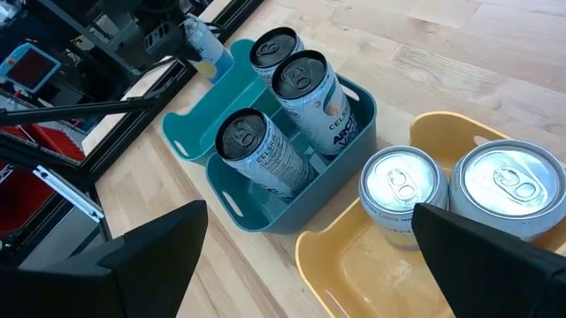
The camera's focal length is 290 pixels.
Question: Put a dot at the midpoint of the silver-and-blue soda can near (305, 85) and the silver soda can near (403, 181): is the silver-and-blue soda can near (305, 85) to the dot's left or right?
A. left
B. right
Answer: A

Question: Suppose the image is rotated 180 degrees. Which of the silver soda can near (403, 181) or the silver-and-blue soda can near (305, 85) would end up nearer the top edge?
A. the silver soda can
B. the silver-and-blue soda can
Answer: A

